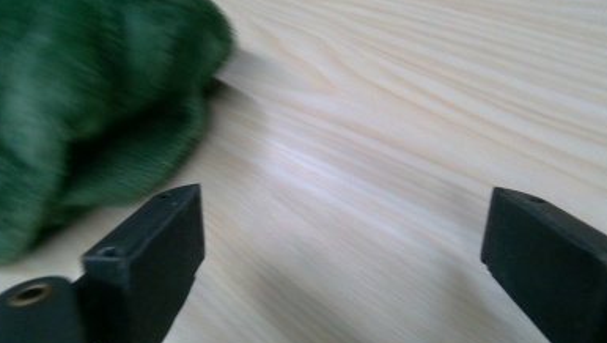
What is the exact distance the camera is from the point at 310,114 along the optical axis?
154 mm

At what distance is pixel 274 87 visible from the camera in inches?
6.50

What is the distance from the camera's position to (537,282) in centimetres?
6.9

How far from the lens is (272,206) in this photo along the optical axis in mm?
133

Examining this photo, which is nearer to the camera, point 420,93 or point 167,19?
point 167,19

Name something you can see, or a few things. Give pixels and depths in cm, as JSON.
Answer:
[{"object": "plush", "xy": [71, 106], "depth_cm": 11.7}]

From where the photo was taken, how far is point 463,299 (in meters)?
0.108

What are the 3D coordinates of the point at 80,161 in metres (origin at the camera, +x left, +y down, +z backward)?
(0.088, -0.004, -0.136)

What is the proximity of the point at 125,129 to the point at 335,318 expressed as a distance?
0.112 metres

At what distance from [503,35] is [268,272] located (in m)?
0.157

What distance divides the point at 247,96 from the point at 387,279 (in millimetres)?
103

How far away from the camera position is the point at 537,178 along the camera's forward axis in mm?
125

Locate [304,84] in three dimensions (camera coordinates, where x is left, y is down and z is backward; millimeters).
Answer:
(0, -42, -164)

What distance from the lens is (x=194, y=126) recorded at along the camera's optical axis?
0.492 ft

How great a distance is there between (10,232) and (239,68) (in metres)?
0.116

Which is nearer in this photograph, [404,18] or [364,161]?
[364,161]

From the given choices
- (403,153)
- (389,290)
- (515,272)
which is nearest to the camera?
(515,272)

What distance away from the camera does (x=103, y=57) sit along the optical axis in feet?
0.399
